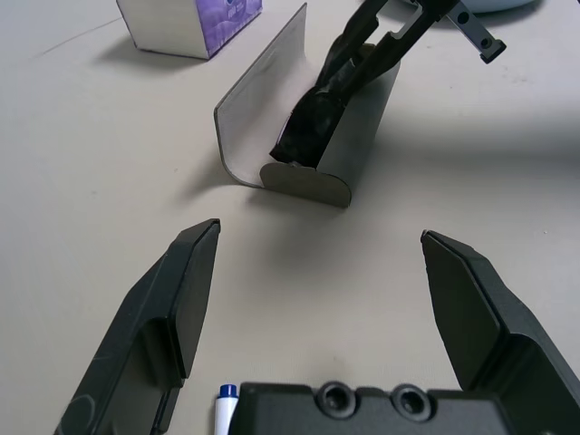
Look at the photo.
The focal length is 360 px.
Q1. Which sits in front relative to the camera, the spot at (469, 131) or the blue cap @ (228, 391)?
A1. It looks like the blue cap @ (228, 391) is nearer.

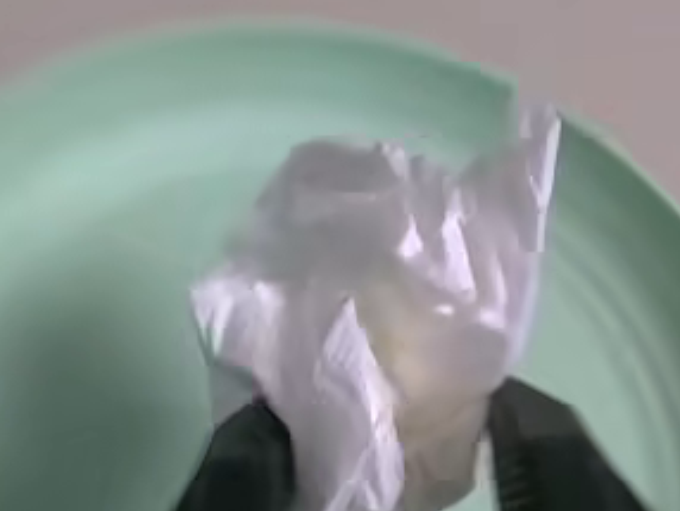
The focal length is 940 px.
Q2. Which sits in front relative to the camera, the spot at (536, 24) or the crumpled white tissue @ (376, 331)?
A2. It looks like the crumpled white tissue @ (376, 331) is nearer.

